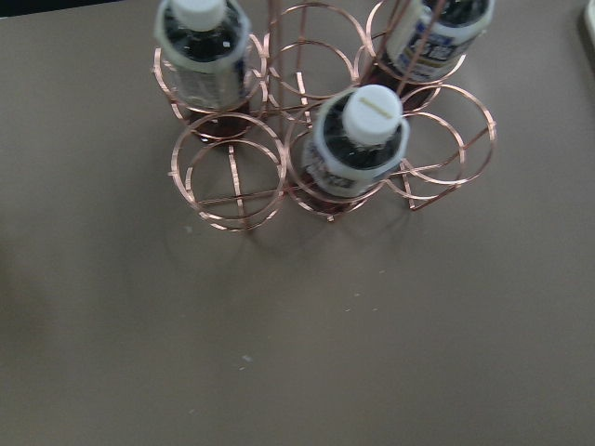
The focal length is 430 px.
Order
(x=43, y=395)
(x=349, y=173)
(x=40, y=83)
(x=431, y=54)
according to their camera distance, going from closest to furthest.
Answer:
(x=349, y=173) < (x=431, y=54) < (x=43, y=395) < (x=40, y=83)

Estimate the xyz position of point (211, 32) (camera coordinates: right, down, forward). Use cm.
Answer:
(-5.4, -12.0, 26.9)

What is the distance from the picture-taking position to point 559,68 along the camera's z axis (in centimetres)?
49.8

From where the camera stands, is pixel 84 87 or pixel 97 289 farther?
pixel 84 87

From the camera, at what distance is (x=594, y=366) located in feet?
1.463

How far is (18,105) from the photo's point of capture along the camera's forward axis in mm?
445

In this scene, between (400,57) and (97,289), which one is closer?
(400,57)

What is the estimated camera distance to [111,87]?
0.455 metres

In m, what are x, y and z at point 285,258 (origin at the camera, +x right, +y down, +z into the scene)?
(-0.012, 0.034, 0.442)

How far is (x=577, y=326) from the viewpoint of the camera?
451 millimetres

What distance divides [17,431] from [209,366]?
7.30 inches

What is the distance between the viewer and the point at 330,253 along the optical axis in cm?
44.6

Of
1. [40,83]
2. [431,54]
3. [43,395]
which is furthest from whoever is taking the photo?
[40,83]

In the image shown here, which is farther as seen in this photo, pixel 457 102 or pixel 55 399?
pixel 457 102

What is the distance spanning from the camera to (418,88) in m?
0.378

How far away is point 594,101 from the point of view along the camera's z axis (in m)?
0.494

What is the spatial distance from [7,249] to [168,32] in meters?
0.292

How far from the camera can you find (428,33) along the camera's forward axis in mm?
311

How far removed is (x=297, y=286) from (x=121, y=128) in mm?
245

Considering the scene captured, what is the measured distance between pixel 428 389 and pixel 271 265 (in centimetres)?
20.0

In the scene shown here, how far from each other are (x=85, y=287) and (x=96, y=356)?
6.7 cm

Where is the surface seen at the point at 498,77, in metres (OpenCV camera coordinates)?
(0.228, -0.168, 0.490)

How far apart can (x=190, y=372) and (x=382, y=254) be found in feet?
0.738
